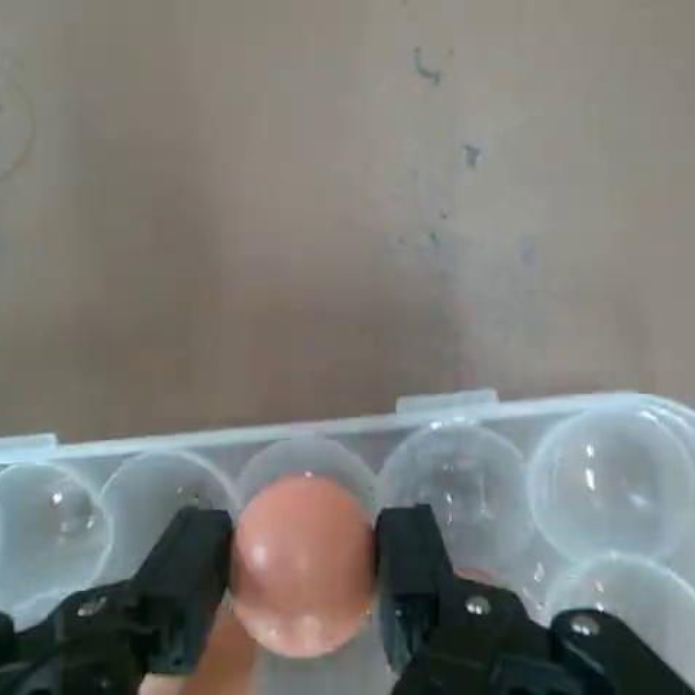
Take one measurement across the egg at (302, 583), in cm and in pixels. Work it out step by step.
Actual size ≈ 3.9 cm
Opposite edges: (302, 477), (302, 656)
Size in pixels = 656 - 477 = 179 px
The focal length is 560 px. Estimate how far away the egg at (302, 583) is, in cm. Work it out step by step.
Depth = focal length * actual size / size in pixels = 560 * 3.9 / 179 = 12.2 cm
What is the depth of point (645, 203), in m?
0.19
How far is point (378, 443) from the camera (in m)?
0.18
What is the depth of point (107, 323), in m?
0.21
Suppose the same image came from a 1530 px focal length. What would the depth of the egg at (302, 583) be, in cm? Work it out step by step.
Depth = focal length * actual size / size in pixels = 1530 * 3.9 / 179 = 33.3 cm
